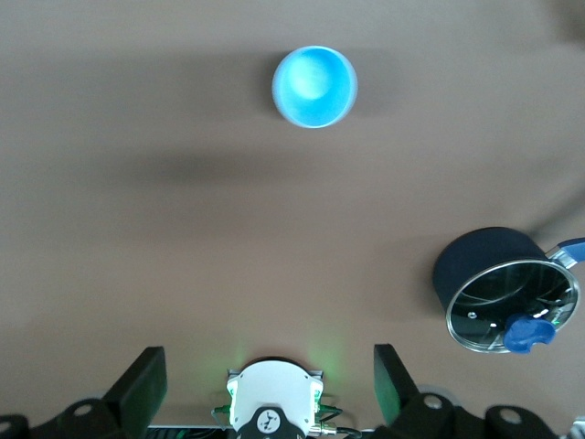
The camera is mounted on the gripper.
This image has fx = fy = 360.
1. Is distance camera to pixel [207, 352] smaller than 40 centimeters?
no
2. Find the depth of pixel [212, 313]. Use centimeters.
61.0 centimeters
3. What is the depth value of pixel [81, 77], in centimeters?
41.5 centimeters
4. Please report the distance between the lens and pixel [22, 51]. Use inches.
15.8 inches
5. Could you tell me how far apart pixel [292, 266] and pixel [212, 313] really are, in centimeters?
17.5 centimeters
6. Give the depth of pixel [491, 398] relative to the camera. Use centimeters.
71.3 centimeters
